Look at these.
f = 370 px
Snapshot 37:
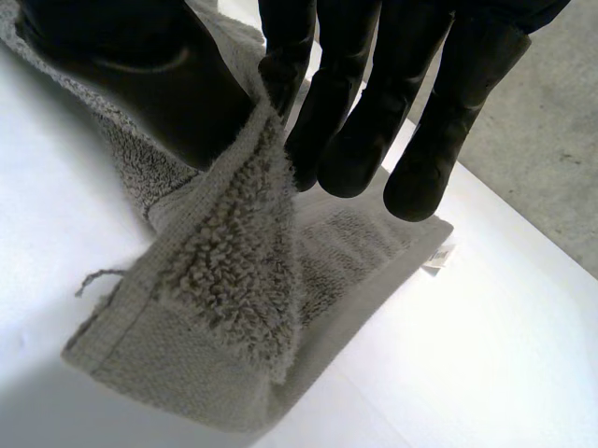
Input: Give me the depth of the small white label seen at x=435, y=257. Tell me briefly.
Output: Around 0.333 m.
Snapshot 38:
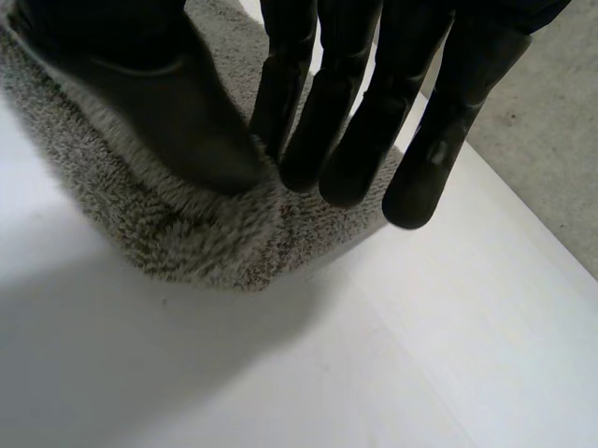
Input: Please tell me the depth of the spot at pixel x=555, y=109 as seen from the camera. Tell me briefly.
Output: Looks like 0.563 m.
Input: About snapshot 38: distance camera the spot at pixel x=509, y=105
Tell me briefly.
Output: Roughly 0.597 m.
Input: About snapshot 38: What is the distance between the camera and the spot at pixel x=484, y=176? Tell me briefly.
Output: The camera is 0.561 m from the spot at pixel x=484, y=176.
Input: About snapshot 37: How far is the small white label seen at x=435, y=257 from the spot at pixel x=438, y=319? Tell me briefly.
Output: It comes to 0.078 m.
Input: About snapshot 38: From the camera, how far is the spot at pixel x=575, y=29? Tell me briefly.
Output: It's about 0.531 m away.
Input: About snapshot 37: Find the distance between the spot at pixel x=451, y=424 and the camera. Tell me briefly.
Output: About 0.213 m from the camera.
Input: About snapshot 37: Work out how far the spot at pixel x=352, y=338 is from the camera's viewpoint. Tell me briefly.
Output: The camera is 0.219 m from the spot at pixel x=352, y=338.
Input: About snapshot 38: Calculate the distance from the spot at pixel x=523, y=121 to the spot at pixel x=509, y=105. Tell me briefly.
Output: Roughly 0.034 m in a straight line.
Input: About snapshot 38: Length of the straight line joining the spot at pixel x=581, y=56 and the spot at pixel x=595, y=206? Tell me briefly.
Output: 0.224 m
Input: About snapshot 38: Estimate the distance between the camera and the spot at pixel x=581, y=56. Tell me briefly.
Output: About 0.533 m.
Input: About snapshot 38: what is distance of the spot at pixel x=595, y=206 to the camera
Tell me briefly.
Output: 0.559 m.
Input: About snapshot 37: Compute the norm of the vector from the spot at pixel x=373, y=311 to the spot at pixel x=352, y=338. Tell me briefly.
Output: About 0.030 m, straight-line.
